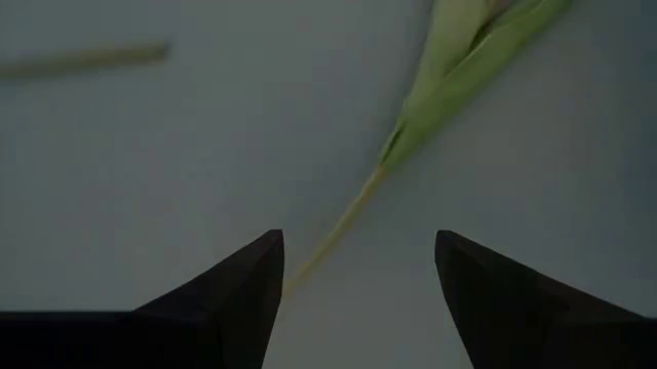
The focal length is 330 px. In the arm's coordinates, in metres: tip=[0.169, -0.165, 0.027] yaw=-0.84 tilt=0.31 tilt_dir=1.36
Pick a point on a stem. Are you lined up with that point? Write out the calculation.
Stem: at (330, 242)
Where the gripper would land: (371, 218)
Offset right in the picture ~ -0.019 m
Offset up in the picture ~ -0.011 m
Picture right, in the arm's axes = (cos(yaw), sin(yaw)) = (cos(-0.84), sin(-0.84)) = (0.667, -0.745)
Picture up, in the arm's axes = (-sin(yaw), cos(yaw)) = (0.745, 0.667)
Move = offset right * picture right + offset up * picture up = -0.019 * (0.667, -0.745) + (-0.011) * (0.745, 0.667) = (-0.021, 0.007) m
New position = tip + move = (0.169, -0.165) + (-0.021, 0.007) = (0.148, -0.158) m
Length of the move = sqrt((-0.021)**2 + 0.007**2) = 0.022 m
Lined up (within 0.02 m)? 0.022 >= 0.02, so no
